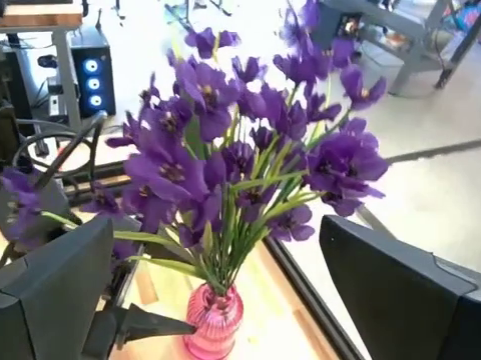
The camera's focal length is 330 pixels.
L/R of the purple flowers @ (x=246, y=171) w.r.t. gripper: right
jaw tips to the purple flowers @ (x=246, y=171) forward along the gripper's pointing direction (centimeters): 10
